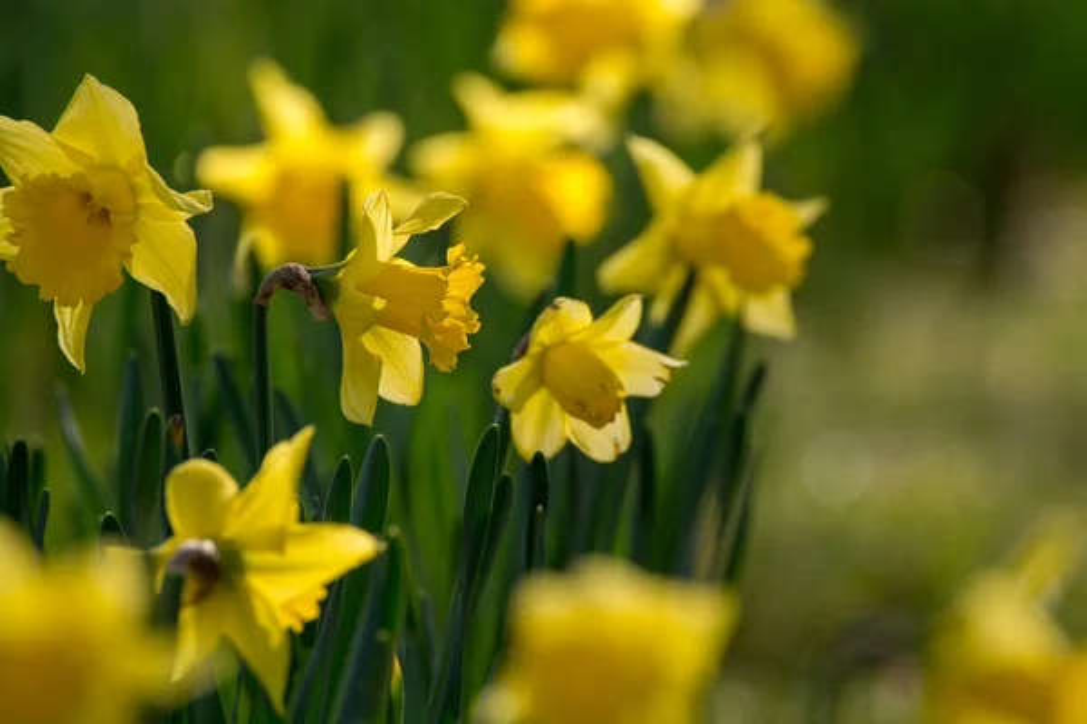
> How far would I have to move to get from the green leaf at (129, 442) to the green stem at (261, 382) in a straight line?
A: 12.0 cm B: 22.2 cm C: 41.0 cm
A
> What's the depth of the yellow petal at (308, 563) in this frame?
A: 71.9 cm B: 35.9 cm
A
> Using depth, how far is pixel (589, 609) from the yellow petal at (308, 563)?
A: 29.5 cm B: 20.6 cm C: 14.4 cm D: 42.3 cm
C
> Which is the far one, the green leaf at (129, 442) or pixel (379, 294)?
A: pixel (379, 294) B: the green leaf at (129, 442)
B
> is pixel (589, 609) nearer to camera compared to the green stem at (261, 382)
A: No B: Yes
B
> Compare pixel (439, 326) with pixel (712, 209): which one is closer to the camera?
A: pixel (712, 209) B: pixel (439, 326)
B
